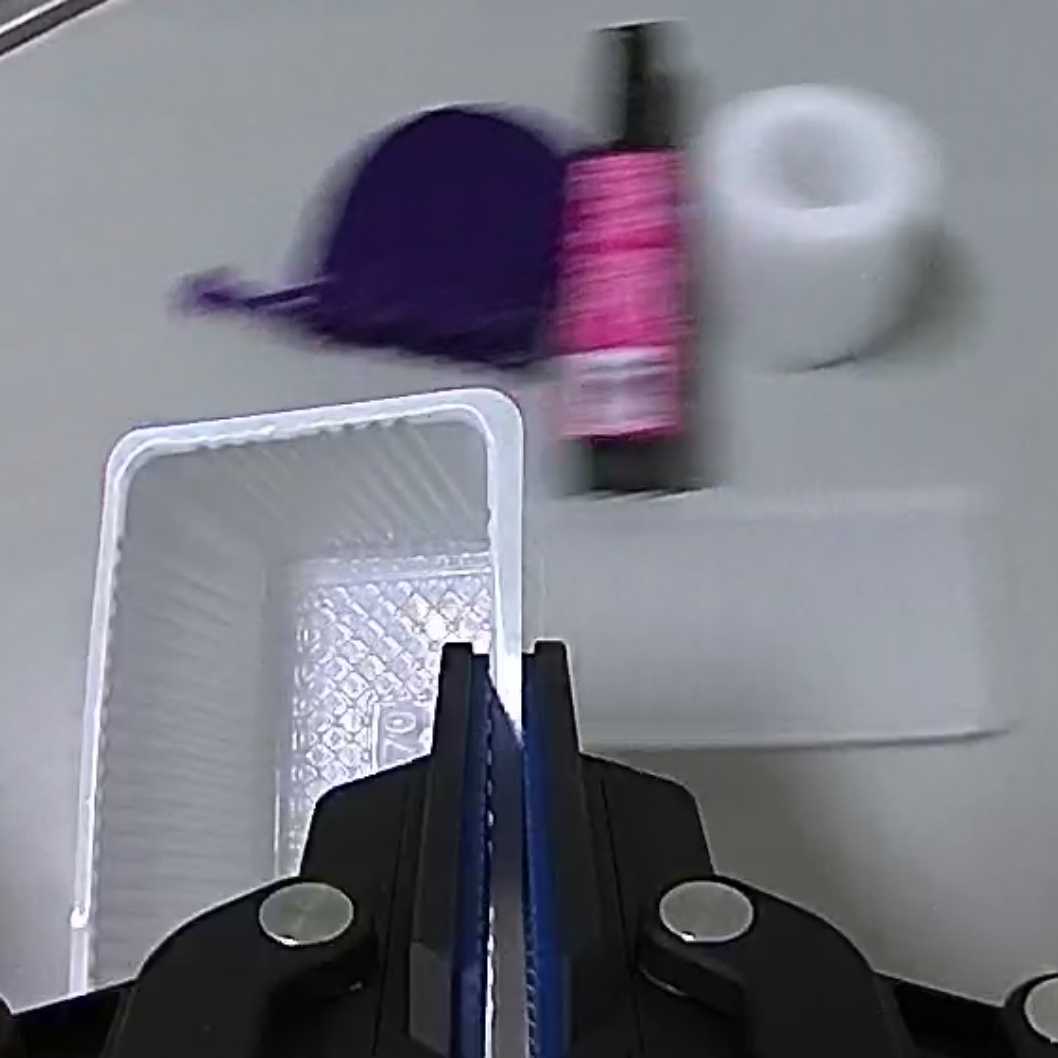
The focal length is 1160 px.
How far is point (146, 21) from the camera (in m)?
0.344
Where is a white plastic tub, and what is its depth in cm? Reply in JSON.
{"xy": [286, 580], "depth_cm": 15.2}
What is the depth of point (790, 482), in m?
0.234
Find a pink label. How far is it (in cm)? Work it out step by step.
Pixel: (622, 204)
Edges: (562, 296), (682, 296)
Apparent size = 682 − 562 = 120 px
Physical size ≈ 2.5 cm
Distance from the camera = focal length × physical size / apparent size = 1160 × 2.5 / 120 = 24.2 cm
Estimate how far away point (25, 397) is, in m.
0.271
